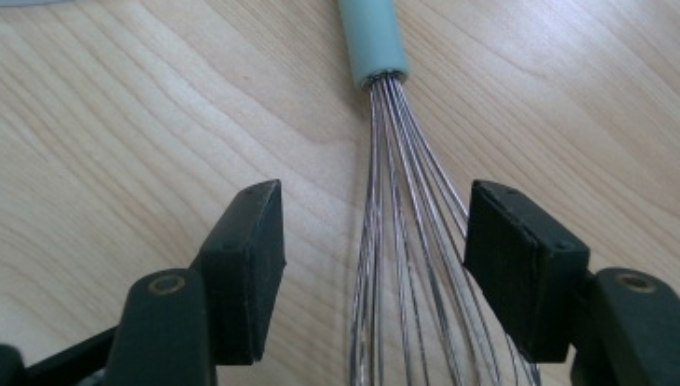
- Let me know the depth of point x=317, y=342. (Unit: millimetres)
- 149 millimetres
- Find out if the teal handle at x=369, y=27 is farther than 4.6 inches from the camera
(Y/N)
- Y
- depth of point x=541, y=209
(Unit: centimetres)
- 8.7 centimetres
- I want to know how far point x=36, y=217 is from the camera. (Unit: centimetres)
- 14.0 centimetres
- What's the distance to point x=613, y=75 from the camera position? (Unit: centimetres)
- 20.9 centimetres
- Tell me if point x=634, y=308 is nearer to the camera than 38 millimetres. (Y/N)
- N
